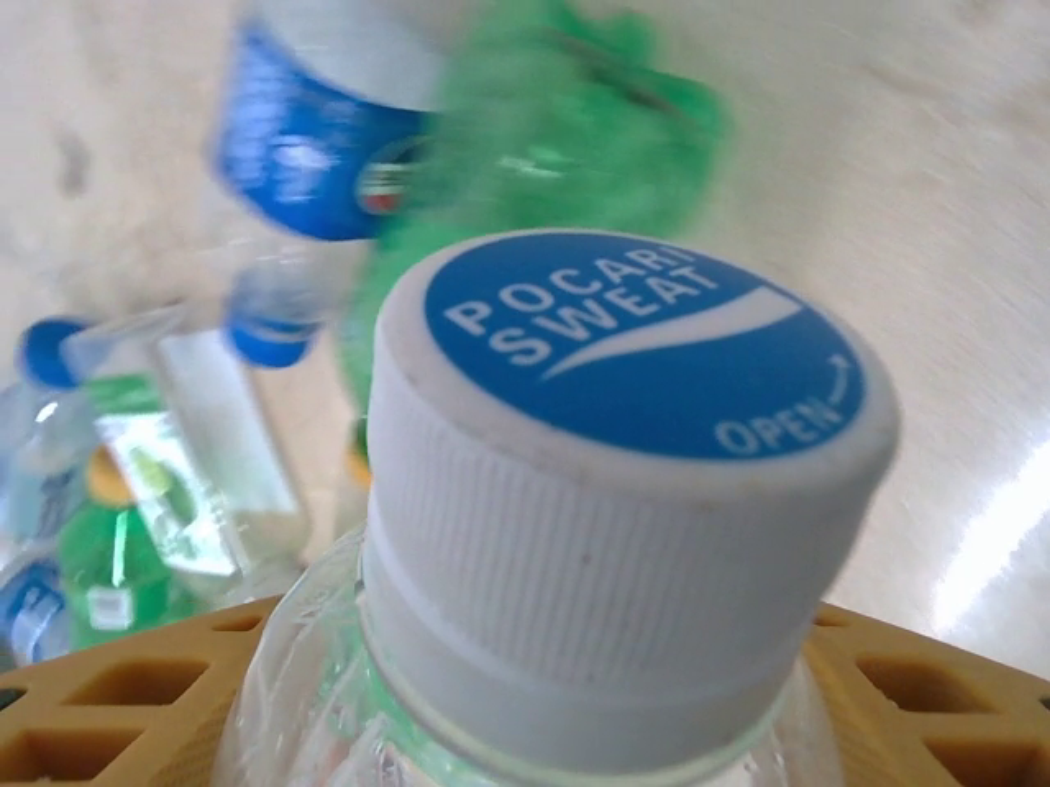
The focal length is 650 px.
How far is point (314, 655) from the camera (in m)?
0.069
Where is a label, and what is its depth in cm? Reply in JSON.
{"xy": [632, 343], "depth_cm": 5.9}
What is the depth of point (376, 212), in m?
0.164
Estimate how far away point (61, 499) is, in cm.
34.2
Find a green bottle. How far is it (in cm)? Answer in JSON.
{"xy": [122, 591], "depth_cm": 31.5}
